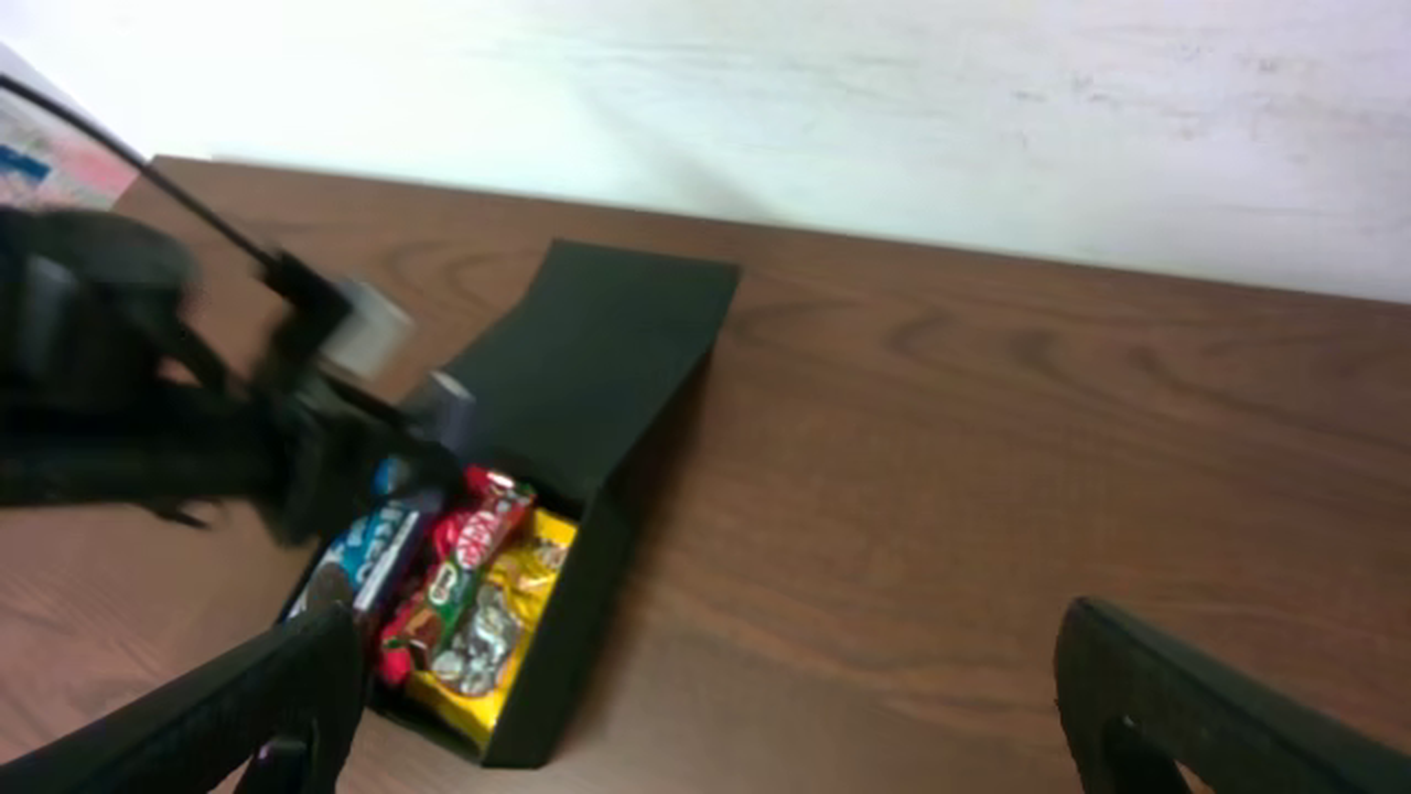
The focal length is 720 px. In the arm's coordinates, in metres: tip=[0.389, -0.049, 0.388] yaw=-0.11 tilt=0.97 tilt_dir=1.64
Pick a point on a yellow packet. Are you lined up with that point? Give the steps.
Yellow packet: at (464, 687)
Where the gripper would land if lowered straight down: (871, 770)
Offset right in the image ≈ -0.253 m
Offset up in the image ≈ 0.048 m
Image right, in the arm's axes = (cos(yaw), sin(yaw)) = (cos(-0.11), sin(-0.11)) = (0.994, -0.110)
Image up, in the arm's axes = (-sin(yaw), cos(yaw)) = (0.110, 0.994)
Move = offset right * image right + offset up * image up = -0.253 * (0.994, -0.110) + 0.048 * (0.110, 0.994) = (-0.246, 0.076) m
Goal = tip + move = (0.389, -0.049) + (-0.246, 0.076) = (0.143, 0.027) m
Distance to move = sqrt((-0.246)^2 + 0.076^2) = 0.257 m
Lined up (within 0.02 m)? 0.257 >= 0.02, so no
